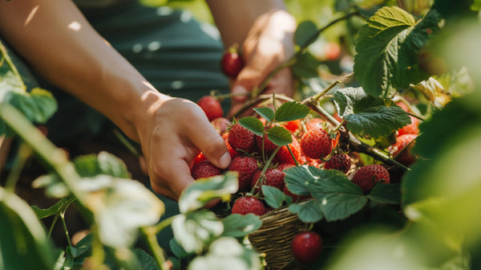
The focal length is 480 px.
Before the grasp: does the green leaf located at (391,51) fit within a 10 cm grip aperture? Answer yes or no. Yes
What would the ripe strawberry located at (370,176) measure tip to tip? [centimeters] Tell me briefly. I'd put the ripe strawberry located at (370,176) at 3.1 cm.
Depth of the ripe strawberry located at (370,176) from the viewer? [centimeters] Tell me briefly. Roughly 40.3 cm.
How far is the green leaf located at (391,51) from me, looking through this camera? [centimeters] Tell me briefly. Around 38.2 cm.
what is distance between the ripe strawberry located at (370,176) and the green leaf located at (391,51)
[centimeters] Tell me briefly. Estimated: 10.3 cm.
